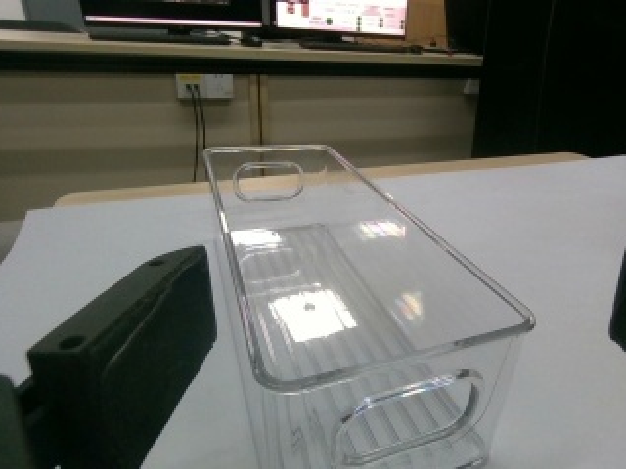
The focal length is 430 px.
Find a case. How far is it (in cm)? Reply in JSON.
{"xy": [380, 329], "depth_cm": 25.6}
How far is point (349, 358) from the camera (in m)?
0.233
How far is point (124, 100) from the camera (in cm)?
127.4
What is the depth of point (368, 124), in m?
1.745
